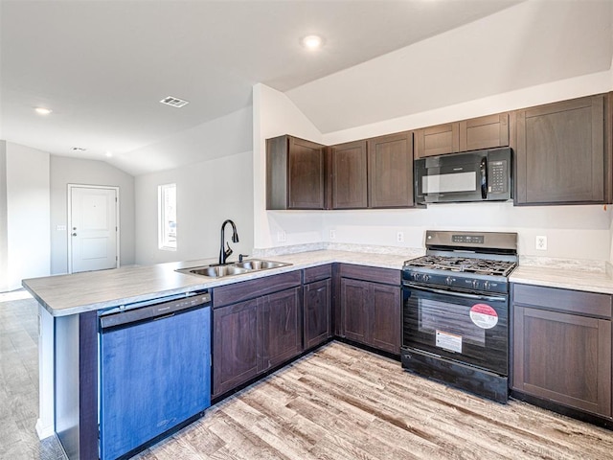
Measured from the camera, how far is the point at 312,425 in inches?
79.8

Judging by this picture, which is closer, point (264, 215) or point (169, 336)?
point (169, 336)

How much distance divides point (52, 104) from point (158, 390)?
387 cm

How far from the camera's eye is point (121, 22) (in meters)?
2.25

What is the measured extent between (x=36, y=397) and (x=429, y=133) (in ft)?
12.6

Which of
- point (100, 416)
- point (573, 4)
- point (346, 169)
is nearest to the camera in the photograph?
point (100, 416)

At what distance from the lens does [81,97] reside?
143 inches

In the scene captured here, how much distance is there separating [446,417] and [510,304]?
2.93 ft

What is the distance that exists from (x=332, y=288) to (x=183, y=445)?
184 centimetres

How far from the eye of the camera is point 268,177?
331cm

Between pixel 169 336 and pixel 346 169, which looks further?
pixel 346 169

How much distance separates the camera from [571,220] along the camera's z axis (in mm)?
2520

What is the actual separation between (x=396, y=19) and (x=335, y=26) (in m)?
0.43

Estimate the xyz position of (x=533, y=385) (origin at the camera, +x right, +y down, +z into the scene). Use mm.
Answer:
(1567, 1072, 2197)

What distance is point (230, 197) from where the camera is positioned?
5305 mm

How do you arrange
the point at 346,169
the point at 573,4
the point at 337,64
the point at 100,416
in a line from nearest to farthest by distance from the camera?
the point at 100,416 < the point at 573,4 < the point at 337,64 < the point at 346,169

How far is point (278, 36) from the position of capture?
245 cm

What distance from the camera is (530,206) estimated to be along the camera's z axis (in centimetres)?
260

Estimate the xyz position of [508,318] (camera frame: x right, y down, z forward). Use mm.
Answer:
(1426, 626, 2256)

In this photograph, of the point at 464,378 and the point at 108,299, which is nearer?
the point at 108,299

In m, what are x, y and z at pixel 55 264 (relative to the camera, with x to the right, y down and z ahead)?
(-5.30, 0.74, 6.72)

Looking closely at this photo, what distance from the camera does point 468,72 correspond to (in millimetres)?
2697

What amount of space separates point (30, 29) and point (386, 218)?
11.3ft
